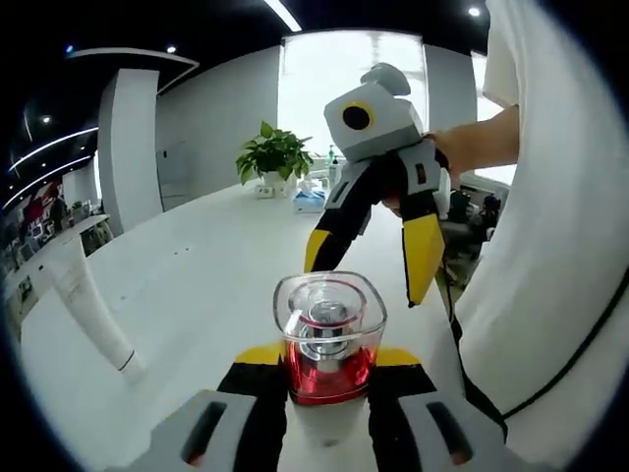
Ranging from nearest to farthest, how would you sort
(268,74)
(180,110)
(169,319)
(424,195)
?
(424,195) < (169,319) < (268,74) < (180,110)

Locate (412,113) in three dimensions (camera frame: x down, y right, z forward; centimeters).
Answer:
(-11.2, 7.3, 13.3)

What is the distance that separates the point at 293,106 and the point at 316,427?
102.34 inches

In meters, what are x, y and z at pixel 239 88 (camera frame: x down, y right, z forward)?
(-2.026, -1.068, 1.884)

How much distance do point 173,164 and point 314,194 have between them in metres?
3.063

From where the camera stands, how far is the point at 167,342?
0.687ft

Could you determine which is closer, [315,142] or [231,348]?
[231,348]

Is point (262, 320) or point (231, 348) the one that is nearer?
point (231, 348)

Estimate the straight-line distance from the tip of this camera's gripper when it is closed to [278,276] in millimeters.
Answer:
254

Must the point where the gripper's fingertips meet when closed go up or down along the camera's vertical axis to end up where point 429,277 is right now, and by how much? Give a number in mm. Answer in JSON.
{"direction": "up", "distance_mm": 35}

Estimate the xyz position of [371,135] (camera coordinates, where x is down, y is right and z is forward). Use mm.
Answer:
(-95, 40, 152)

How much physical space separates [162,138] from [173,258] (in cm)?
341.0

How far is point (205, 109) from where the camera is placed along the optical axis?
203.0cm

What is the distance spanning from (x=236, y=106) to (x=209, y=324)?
9.018 ft

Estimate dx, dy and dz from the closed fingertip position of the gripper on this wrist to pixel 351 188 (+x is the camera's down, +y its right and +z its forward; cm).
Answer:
(-10.4, 2.7, 5.3)

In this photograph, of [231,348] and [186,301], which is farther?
[186,301]

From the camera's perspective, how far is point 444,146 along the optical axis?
17.2 centimetres

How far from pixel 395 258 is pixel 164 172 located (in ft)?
12.006

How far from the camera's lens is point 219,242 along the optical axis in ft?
1.647

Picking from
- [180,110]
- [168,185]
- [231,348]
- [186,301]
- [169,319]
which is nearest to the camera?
[231,348]

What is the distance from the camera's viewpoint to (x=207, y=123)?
2119mm

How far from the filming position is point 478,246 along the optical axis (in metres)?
1.298

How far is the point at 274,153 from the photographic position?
33.36 inches

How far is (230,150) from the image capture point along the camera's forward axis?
2270mm

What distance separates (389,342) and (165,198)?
12.550 ft

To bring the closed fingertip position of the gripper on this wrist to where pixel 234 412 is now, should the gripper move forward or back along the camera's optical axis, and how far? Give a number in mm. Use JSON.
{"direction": "back", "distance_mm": 79}

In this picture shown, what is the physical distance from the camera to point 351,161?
0.635 feet
